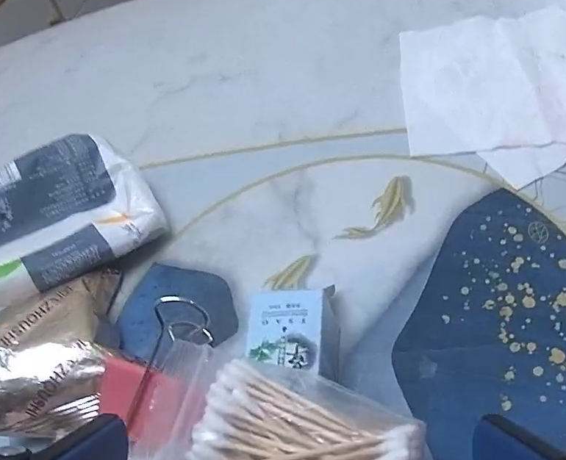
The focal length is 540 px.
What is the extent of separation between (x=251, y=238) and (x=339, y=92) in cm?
12.9

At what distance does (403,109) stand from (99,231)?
7.68 inches

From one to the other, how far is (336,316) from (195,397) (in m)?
0.089

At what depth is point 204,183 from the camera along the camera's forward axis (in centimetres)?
33.2

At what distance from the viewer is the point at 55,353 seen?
231mm

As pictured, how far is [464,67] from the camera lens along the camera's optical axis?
1.119 ft

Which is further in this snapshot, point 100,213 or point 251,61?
point 251,61

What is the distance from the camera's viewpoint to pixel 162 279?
0.950ft

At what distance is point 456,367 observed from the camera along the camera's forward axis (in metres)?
0.216

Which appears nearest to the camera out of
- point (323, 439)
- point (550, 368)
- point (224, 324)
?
point (323, 439)

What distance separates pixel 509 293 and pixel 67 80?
0.443 meters

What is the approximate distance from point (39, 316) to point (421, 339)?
18.0 cm

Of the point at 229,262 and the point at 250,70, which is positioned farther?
the point at 250,70

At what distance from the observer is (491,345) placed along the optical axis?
8.58 inches

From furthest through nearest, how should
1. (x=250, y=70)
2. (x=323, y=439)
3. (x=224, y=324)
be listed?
(x=250, y=70), (x=224, y=324), (x=323, y=439)

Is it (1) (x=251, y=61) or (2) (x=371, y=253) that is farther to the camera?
(1) (x=251, y=61)

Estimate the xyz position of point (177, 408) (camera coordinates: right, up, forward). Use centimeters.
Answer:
(-3.7, -6.0, 17.8)

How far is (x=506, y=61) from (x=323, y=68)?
129 millimetres

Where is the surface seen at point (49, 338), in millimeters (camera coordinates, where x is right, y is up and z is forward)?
(-109, -48, 236)

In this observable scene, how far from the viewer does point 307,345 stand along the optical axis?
20.4 cm

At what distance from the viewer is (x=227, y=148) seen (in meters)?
0.349

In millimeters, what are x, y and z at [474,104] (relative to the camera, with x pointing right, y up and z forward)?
(116, 79, 316)

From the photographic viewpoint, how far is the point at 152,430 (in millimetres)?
177
